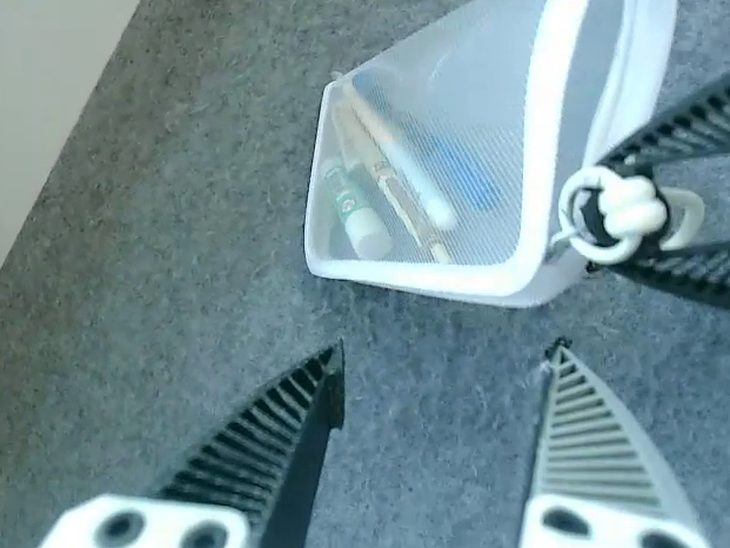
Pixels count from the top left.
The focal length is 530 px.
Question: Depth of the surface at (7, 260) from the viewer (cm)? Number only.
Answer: 45.4

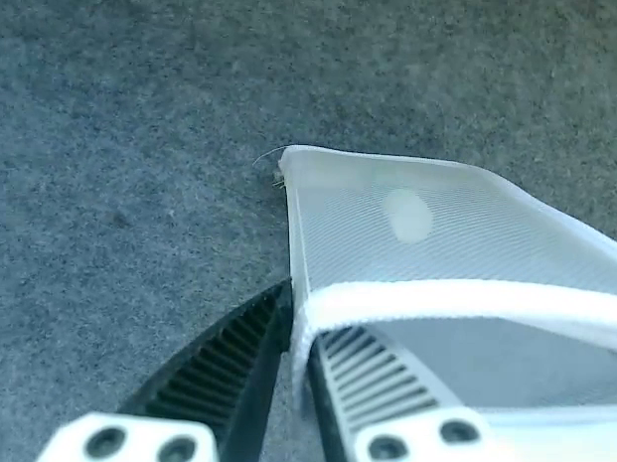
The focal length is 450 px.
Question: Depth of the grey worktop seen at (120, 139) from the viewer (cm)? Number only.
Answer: 30.6

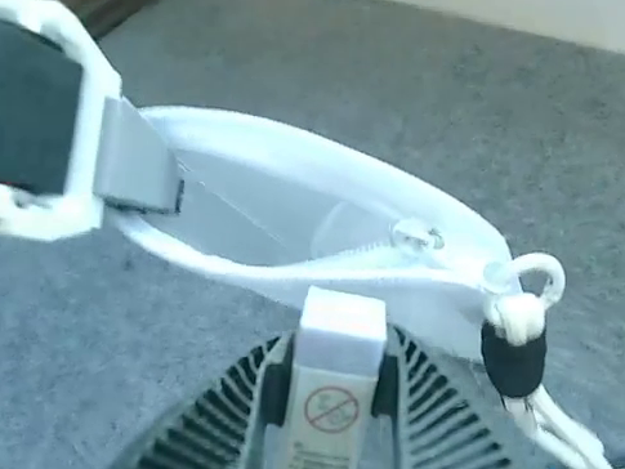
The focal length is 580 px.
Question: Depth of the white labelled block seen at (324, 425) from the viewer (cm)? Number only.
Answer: 12.5

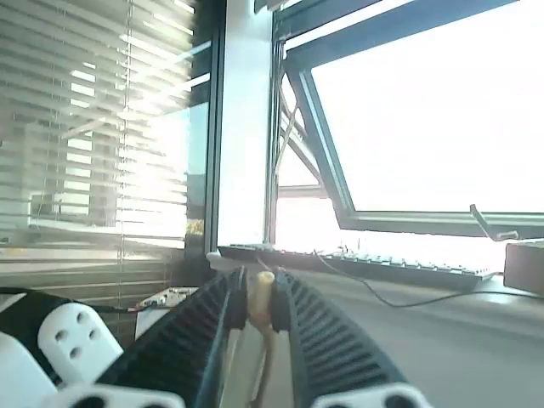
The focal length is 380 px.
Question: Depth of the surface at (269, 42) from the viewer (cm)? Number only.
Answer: 93.1

